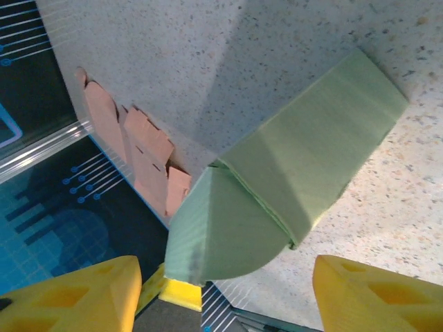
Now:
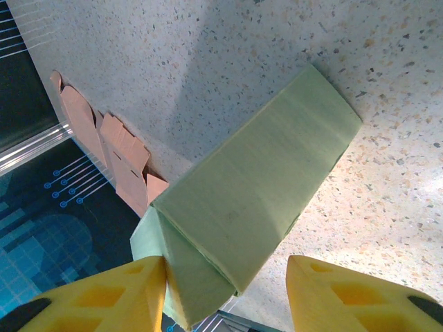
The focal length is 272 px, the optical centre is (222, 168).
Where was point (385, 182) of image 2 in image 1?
[427, 162]
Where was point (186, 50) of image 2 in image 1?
[224, 39]
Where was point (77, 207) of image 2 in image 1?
[94, 202]
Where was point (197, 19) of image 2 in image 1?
[239, 7]
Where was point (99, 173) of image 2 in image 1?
[115, 170]
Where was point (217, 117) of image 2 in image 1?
[251, 105]
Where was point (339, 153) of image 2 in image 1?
[386, 129]
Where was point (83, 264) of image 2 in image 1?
[100, 258]
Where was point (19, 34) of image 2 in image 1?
[44, 33]
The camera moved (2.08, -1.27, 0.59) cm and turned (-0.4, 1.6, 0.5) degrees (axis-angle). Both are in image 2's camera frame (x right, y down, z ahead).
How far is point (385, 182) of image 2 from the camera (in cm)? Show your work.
Match in image 1: (427, 162)
Lens distortion: small
Corrected for the turn = (427, 162) rotated by (0.4, -1.6, -0.5) degrees = (415, 159)
Disparity in x = 415 − 385 = 30 px
Pixels from centre = 415 − 222 = 193 px
Depth = (focal length × move right − pixels from centre × move ahead) ÷ disparity = (272 × 2.08 − 193 × 0.59) ÷ 30 = (565.76 − 113.87) ÷ 30 = 451.89 ÷ 30 = 15.1 cm
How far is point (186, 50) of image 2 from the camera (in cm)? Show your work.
Match in image 1: (224, 39)
Lens distortion: small
Corrected for the turn = (224, 39) rotated by (0.4, -1.6, -0.5) degrees = (215, 37)
Disparity in x = 215 − 186 = 29 px
Pixels from centre = 215 − 222 = -7 px
Depth = (focal length × move right − pixels from centre × move ahead) ÷ disparity = (272 × 2.08 − (-7) × 0.59) ÷ 29 = (565.76 − (-4.13)) ÷ 29 = 569.89 ÷ 29 = 19.7 cm
